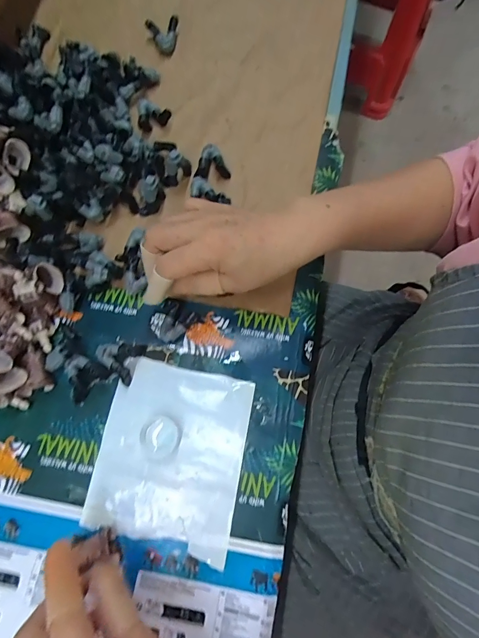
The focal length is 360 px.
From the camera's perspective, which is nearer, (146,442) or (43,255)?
(146,442)

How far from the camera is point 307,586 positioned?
388mm

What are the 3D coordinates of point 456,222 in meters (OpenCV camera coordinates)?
(0.188, -0.083, 0.309)

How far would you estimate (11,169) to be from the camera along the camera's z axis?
33.8cm

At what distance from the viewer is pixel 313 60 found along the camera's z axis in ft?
1.419

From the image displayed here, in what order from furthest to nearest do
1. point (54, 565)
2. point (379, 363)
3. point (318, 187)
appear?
point (318, 187)
point (379, 363)
point (54, 565)

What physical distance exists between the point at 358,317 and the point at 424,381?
0.781 ft

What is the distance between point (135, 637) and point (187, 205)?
30.2 cm

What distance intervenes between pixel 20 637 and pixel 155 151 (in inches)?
16.17

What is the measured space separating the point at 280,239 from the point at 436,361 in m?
0.135

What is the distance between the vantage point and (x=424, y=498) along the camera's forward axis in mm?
213

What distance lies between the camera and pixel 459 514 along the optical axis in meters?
0.193

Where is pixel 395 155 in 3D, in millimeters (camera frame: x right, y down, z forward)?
(561, -587, 1289)

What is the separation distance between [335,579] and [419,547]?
8.65 inches

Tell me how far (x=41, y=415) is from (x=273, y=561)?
0.230 m

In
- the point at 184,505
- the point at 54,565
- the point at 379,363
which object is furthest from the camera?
the point at 379,363

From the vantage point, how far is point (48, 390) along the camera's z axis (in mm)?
318

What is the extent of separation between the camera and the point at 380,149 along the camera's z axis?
129.8 centimetres

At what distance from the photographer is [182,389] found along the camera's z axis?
0.319 meters

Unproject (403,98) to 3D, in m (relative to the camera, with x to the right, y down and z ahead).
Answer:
(0.621, -0.833, 1.356)

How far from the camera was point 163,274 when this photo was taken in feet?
0.890

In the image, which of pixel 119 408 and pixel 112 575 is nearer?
pixel 112 575

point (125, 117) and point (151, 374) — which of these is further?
point (125, 117)
